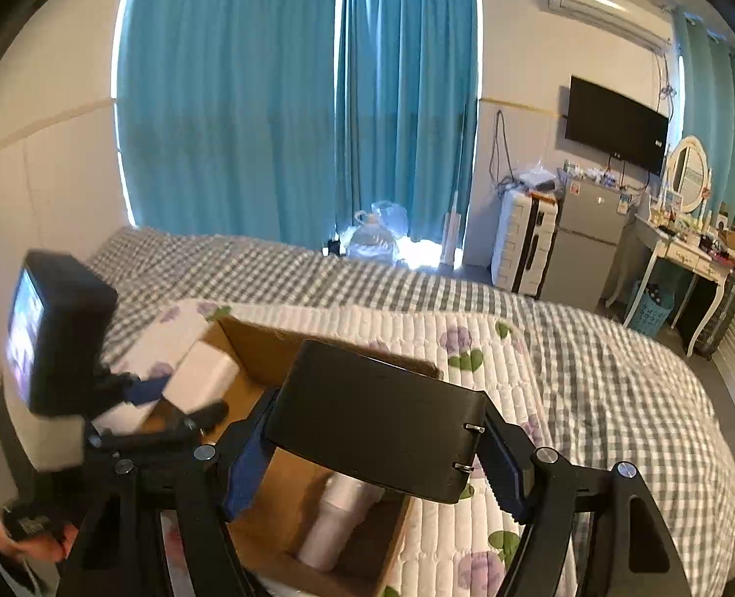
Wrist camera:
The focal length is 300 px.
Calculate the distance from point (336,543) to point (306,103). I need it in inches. 72.8 inches
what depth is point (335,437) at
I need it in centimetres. 7.8 centimetres
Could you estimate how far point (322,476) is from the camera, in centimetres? 25.1 centimetres
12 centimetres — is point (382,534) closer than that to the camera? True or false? False
